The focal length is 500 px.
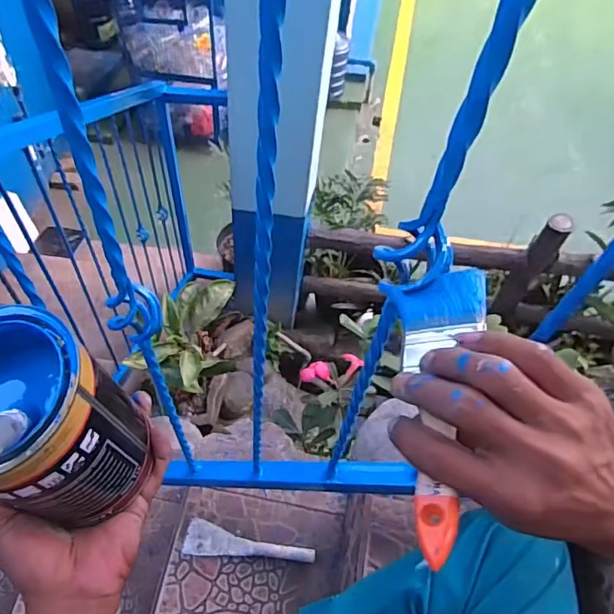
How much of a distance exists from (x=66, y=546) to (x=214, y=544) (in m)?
0.610

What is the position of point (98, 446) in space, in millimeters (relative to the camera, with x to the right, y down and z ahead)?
(-125, 83, 272)

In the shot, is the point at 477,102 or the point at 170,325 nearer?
the point at 477,102

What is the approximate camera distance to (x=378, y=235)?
285.4 centimetres

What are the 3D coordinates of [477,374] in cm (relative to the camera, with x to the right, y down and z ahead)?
(8.4, 3.8, 26.9)

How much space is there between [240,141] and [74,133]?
1845 millimetres

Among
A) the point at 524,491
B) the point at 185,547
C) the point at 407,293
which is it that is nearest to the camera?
the point at 524,491

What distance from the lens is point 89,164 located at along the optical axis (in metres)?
0.335

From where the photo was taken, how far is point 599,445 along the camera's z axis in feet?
0.899

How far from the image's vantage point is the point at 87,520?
311 mm

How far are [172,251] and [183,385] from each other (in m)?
0.999

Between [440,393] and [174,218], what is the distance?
2.239 metres

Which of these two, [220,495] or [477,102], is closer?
[477,102]

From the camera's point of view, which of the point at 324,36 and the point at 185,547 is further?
the point at 324,36

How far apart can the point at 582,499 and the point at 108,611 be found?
0.282 m

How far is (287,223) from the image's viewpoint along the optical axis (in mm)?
2315

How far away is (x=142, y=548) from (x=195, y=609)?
0.238m

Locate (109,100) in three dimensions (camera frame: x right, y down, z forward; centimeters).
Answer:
(-74.4, -73.8, 191.6)

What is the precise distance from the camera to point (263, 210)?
7.444 feet

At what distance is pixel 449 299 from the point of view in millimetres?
346

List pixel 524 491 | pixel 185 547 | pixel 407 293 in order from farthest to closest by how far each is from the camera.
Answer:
1. pixel 185 547
2. pixel 407 293
3. pixel 524 491

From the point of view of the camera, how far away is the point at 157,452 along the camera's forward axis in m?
0.344

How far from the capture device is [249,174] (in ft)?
7.159
